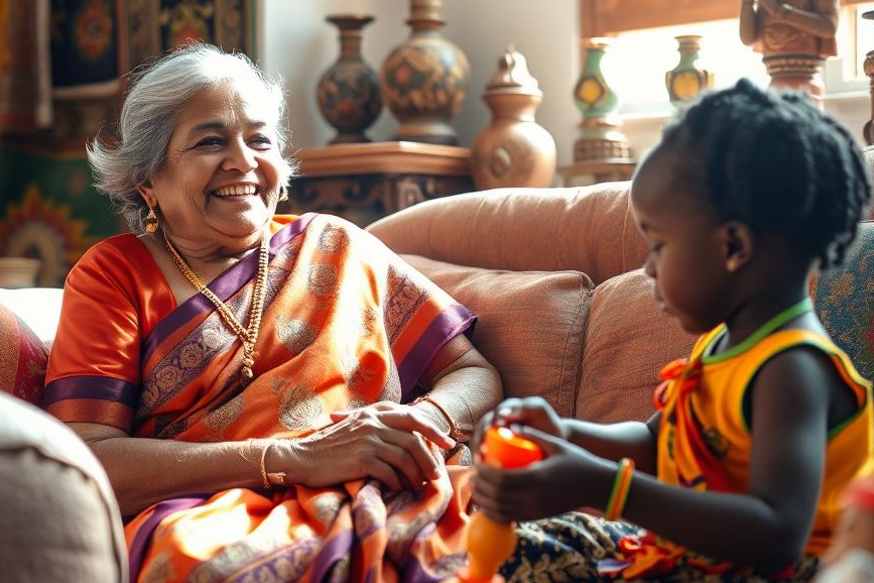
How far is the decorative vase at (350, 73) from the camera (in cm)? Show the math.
Opposite edges: (339, 14), (353, 143)
Physical span ≈ 37.0 cm
Span in the image = √((353 - 339)² + (143 - 14)²) = 130 px
Focal length ≈ 1400 px
Distance from the camera = focal length × physical span / span in the image = 1400 × 37.0 / 130 = 398.5 cm
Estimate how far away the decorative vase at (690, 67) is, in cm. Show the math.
Opposite edges: (686, 34), (686, 104)
Physical span ≈ 16.2 cm
Span in the image = 104 - 34 = 70 px
Distance from the camera = focal length × physical span / span in the image = 1400 × 16.2 / 70 = 324.0 cm
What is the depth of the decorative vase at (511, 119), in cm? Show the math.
Opposite edges: (510, 47), (516, 187)
Physical span ≈ 37.5 cm
Span in the image = √((516 - 510)² + (187 - 47)²) = 140 px
Distance from the camera = focal length × physical span / span in the image = 1400 × 37.5 / 140 = 375.0 cm
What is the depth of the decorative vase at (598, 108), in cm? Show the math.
Opposite edges: (597, 38), (601, 161)
Physical span ≈ 32.4 cm
Span in the image = √((601 - 597)² + (161 - 38)²) = 123 px
Distance from the camera = focal length × physical span / span in the image = 1400 × 32.4 / 123 = 368.8 cm
